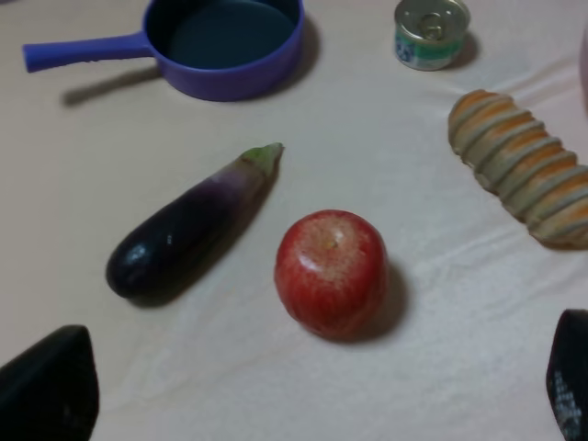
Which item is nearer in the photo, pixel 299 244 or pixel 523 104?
pixel 299 244

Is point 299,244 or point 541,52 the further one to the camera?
point 541,52

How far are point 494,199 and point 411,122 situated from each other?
0.10 metres

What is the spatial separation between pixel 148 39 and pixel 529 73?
1.071ft

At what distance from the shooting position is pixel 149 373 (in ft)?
1.24

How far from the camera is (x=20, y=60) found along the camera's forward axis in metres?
0.51

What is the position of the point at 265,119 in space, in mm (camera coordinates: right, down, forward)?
(-27, -88, 474)

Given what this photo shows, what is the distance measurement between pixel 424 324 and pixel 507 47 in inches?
10.81

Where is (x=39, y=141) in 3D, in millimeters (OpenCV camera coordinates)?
(-216, -68, 470)

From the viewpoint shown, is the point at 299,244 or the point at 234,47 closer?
the point at 299,244

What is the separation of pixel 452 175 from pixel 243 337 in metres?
0.20

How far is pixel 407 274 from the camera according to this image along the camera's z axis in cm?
40.6

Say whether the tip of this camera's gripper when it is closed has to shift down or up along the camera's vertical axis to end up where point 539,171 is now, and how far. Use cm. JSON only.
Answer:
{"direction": "up", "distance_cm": 6.6}

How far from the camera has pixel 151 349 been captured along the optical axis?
387mm

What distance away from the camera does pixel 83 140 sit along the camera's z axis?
0.47 metres

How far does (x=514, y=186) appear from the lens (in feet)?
1.31

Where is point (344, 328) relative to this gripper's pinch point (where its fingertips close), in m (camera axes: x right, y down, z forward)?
(0.027, 0.039, 0.243)

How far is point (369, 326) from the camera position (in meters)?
0.39

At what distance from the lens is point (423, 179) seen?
17.41 inches

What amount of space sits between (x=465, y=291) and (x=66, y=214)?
307 millimetres

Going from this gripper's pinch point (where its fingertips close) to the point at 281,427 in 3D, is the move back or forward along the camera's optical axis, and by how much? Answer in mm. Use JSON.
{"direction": "forward", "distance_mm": 238}

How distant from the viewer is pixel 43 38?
52.5cm

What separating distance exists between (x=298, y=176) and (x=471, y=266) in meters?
0.15

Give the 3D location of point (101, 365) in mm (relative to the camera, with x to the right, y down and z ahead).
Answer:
(-134, 97, 383)

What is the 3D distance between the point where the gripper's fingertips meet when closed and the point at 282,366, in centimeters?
26.5
